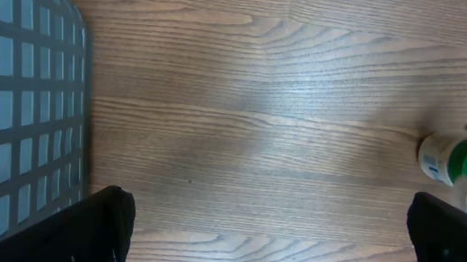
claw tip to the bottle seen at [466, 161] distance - 29.5 centimetres.
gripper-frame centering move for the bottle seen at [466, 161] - Right: 20.7 centimetres, down: 11.8 centimetres.
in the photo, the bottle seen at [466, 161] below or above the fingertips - Above.
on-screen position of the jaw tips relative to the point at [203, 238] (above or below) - Above.
